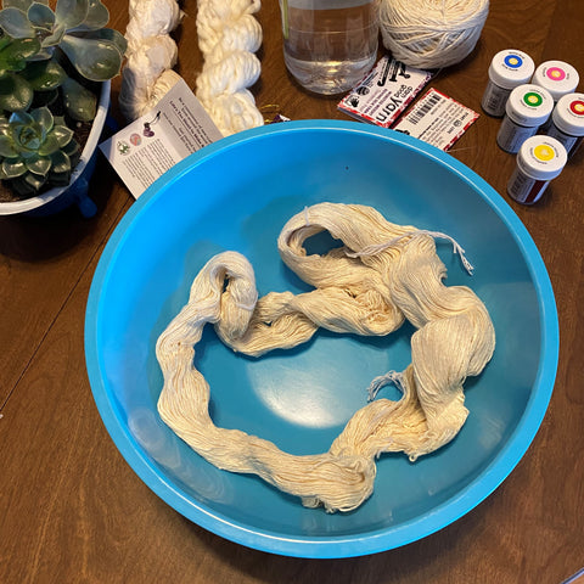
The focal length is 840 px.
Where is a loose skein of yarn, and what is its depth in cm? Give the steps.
Position in the image: (333, 304)
Edge pixels: (158, 406), (479, 299)
Apparent size = sqrt((479 - 158)^2 + (406 - 299)^2) = 338 px
Real size ≈ 22.0 cm
Depth = focal length * real size / apparent size = 840 * 22.0 / 338 = 54.7 cm
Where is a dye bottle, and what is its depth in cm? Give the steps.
Position in the image: (556, 80)
Edge pixels: (546, 132), (560, 61)
Apparent size = sqrt((560 - 546)^2 + (132 - 61)^2) = 72 px
Real size ≈ 5.0 cm
Depth = focal length * real size / apparent size = 840 * 5.0 / 72 = 58.3 cm
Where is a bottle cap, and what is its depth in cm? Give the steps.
Position in the image: (529, 105)
Edge pixels: (505, 107), (552, 102)
Apparent size = sqrt((552 - 505)^2 + (107 - 102)^2) = 47 px
Real size ≈ 3.2 cm
Depth = focal length * real size / apparent size = 840 * 3.2 / 47 = 57.2 cm
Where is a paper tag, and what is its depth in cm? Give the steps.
Position in the image: (159, 139)
Edge pixels: (117, 172), (202, 106)
Apparent size = sqrt((202 - 117)^2 + (172 - 106)^2) = 108 px
Real size ≈ 7.7 cm
Depth = focal length * real size / apparent size = 840 * 7.7 / 108 = 59.9 cm
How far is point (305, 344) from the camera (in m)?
0.595
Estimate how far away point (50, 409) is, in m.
0.562
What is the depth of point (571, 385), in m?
0.552
